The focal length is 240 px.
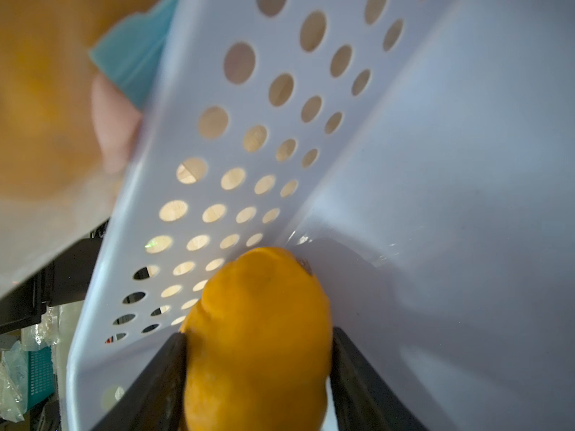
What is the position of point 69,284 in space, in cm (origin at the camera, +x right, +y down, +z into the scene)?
(-20.2, 5.9, 20.2)

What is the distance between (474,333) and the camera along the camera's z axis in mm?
86

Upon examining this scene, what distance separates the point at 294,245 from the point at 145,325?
79 millimetres

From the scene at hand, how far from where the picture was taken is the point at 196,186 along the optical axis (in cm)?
7.1

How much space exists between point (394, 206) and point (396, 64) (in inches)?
1.81

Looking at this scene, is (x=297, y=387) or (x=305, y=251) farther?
(x=305, y=251)

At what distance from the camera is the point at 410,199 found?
3.64 inches

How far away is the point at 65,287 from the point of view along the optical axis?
0.198 metres

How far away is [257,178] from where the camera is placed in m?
0.084

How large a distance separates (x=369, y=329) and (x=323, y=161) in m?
0.066

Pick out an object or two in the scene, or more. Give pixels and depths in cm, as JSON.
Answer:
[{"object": "potato", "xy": [257, 336], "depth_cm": 7.5}, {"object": "basket", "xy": [444, 149], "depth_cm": 8.5}]

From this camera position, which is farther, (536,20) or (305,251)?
(305,251)

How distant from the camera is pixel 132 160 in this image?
0.056 meters

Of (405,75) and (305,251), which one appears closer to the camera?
(405,75)

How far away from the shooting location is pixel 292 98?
0.224 feet

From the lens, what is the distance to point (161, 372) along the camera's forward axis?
0.064 meters

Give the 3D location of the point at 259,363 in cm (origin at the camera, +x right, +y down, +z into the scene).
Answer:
(-0.9, 4.1, 7.3)

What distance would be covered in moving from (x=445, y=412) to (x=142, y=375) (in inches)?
3.86
